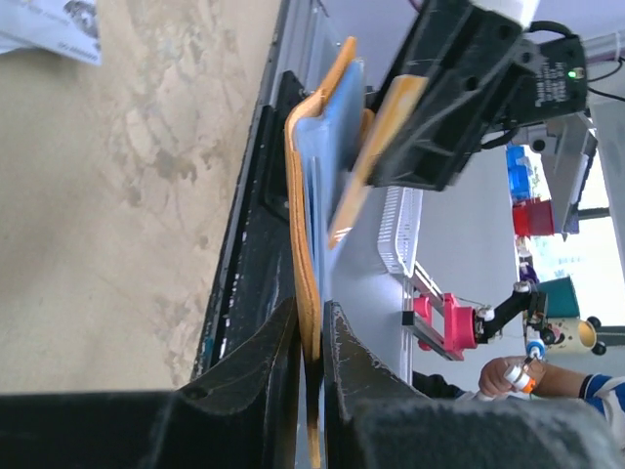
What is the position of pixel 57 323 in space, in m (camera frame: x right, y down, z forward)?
(-0.159, 0.056, 0.268)

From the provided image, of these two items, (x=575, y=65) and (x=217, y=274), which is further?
(x=217, y=274)

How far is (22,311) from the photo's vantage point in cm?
25.2

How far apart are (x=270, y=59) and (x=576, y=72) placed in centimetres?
36.3

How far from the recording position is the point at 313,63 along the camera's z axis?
24.72 inches

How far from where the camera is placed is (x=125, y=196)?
1.060ft

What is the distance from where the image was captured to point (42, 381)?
0.841 ft

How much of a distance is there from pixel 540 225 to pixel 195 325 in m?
2.66

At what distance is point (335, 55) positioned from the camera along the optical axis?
700 millimetres

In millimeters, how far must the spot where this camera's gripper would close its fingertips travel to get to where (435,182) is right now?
139

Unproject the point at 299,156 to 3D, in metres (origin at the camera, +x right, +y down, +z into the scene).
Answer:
(-0.004, -0.024, 0.131)

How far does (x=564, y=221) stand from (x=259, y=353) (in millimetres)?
719

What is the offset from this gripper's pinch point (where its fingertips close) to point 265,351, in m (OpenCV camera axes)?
(-0.011, 0.001, -0.054)

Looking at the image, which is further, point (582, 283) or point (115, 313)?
point (582, 283)

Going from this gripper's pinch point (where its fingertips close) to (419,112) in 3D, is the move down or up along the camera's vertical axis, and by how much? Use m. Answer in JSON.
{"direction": "up", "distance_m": 0.087}

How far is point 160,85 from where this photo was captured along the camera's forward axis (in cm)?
36.7

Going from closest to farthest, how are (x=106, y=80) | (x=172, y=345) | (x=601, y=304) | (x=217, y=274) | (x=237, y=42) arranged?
(x=106, y=80)
(x=172, y=345)
(x=217, y=274)
(x=237, y=42)
(x=601, y=304)

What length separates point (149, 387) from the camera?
322 millimetres

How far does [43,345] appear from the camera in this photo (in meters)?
0.26

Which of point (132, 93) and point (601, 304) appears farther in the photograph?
point (601, 304)

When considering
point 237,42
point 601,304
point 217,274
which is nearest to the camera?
point 217,274

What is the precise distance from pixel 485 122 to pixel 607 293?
2.72m

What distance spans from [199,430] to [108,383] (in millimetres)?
296

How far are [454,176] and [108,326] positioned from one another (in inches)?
10.00

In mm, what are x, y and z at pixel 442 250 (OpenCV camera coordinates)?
(841, 104, 2661)

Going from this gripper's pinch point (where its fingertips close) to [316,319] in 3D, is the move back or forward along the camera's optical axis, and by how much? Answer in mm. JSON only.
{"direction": "back", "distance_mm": 36}

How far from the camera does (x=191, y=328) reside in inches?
14.41
